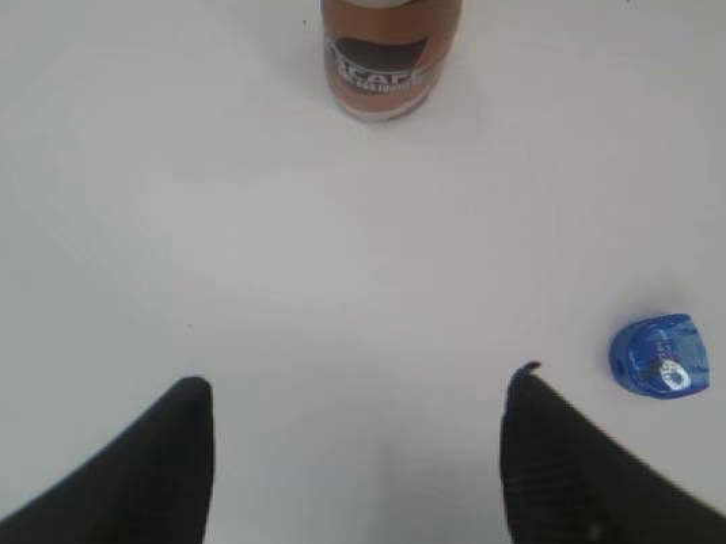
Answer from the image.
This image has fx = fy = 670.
Of the two, point <546, 476> and point <565, 49>, the one nearest the camera is point <546, 476>.
Of the two, point <543, 280> and point <133, 482>, the one nearest the camera is point <133, 482>.
Of the two, point <266, 125> and point <16, 518>, the one nearest the camera is point <16, 518>.
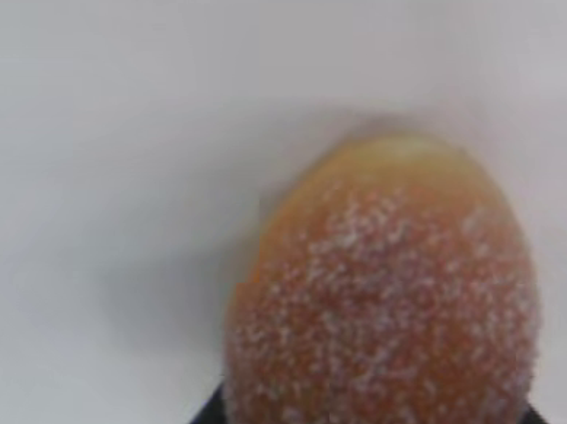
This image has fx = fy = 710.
Of the two, point <292, 258> and point <188, 386>, the one nearest the camera is point <292, 258>.
Of the two, point <80, 410> and point <233, 149>, the one nearest the camera is point <233, 149>.
Of the two, point <244, 236> and point <475, 362>, the one nearest the camera is point <475, 362>.
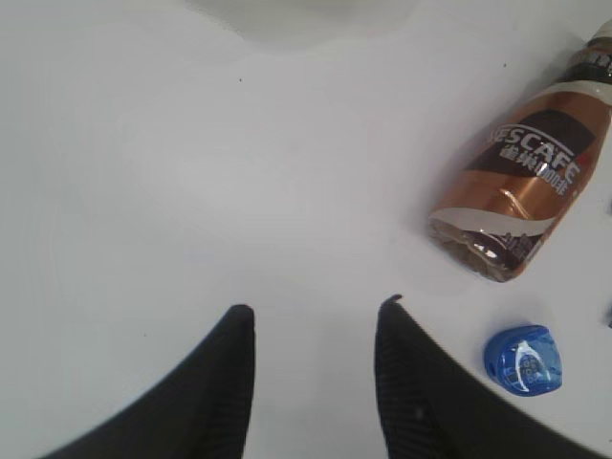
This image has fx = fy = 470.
Of the two, point <337, 440> and point <564, 195>, the one nearest the camera is point <564, 195>.
